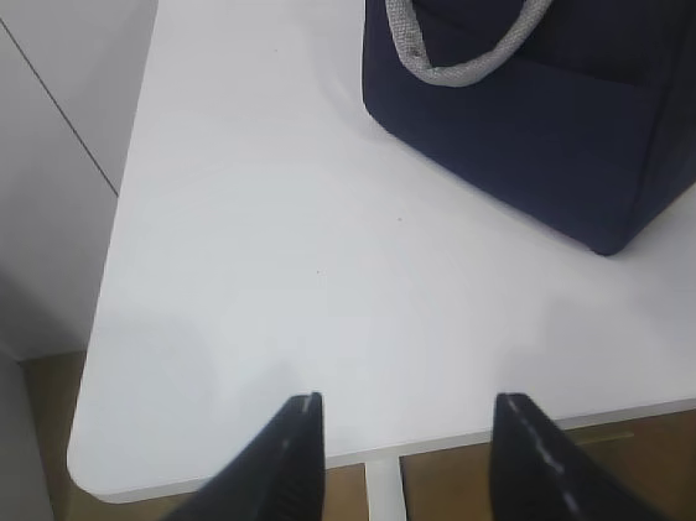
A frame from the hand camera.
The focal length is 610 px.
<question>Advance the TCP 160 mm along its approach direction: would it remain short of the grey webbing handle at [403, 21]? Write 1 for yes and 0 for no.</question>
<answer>1</answer>
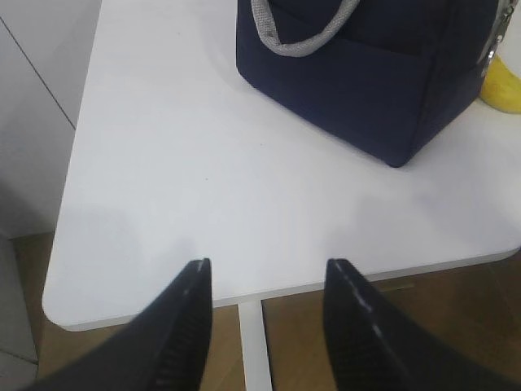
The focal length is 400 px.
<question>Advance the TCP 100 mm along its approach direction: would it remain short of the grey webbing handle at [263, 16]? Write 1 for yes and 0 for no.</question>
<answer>1</answer>
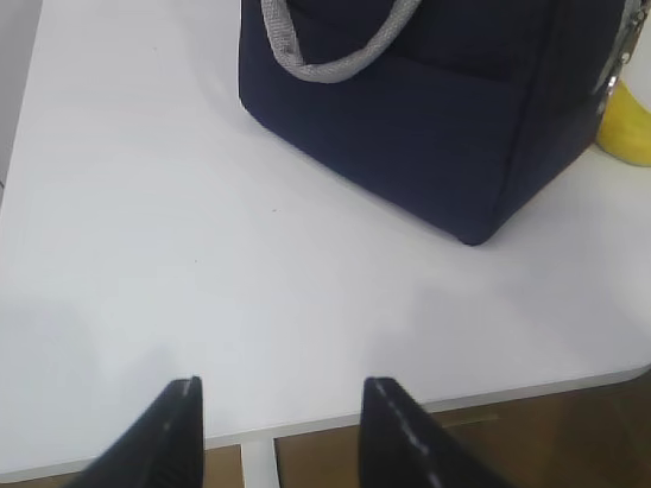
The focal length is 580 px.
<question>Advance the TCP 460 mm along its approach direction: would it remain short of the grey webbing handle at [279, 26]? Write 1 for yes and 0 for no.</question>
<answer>0</answer>
